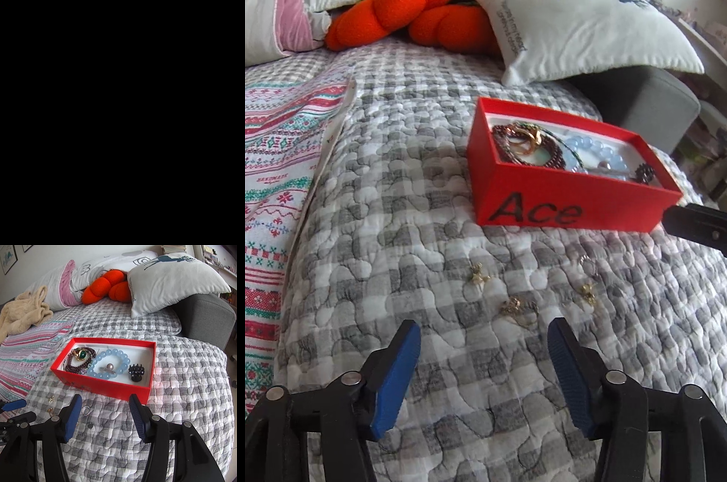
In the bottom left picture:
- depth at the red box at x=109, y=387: 16cm
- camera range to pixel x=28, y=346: 49cm
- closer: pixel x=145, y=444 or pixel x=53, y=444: pixel x=53, y=444
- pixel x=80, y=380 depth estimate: 17cm
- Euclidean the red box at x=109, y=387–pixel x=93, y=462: 12cm
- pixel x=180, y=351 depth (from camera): 24cm
